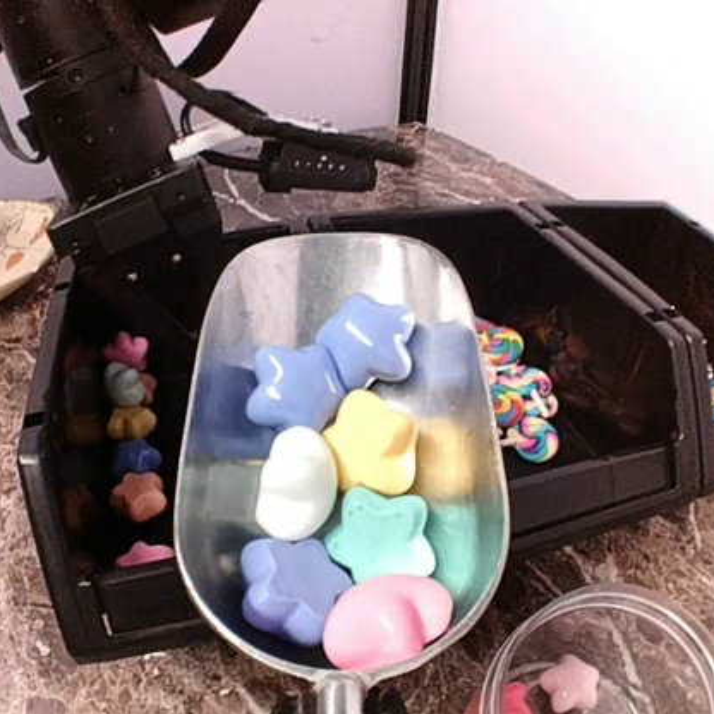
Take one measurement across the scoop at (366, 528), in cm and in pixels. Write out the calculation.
Real size: about 5.8 cm
Edge pixels: (175, 528), (508, 528)
Size in the image = 508 - 175 = 333 px
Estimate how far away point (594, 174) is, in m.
0.559
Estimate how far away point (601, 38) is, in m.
0.477
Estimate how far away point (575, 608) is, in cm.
17.9
